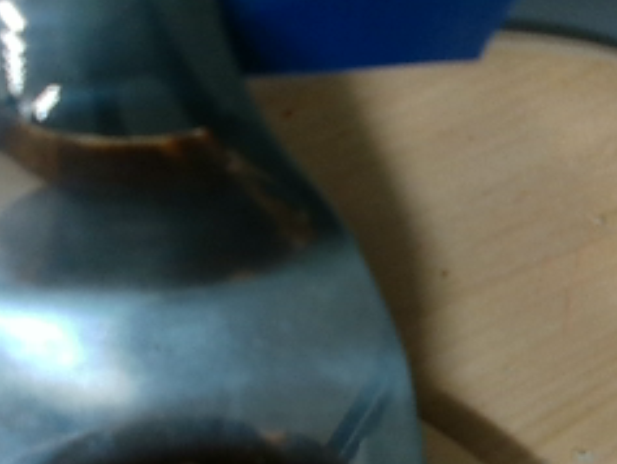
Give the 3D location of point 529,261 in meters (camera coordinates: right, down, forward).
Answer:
(0.027, 0.004, 0.096)

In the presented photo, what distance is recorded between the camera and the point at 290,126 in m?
0.089

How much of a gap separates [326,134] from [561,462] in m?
0.054

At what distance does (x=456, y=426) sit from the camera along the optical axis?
102mm

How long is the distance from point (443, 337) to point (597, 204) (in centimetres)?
2.4

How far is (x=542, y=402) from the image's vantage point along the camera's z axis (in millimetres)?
102

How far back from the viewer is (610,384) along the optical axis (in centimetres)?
10.2

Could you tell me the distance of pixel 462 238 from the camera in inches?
3.73

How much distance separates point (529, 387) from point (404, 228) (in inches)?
1.08

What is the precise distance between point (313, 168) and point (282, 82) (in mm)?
10

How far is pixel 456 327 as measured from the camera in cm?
9.8

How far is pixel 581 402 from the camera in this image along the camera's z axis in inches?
4.04

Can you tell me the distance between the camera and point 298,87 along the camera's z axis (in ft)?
0.288

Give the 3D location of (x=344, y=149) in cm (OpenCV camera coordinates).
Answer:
(0.4, -0.9, 9.0)

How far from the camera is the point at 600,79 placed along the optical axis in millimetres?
91

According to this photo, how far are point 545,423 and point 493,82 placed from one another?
4.5 centimetres

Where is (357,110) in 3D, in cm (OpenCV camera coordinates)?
(0.6, -1.4, 8.9)
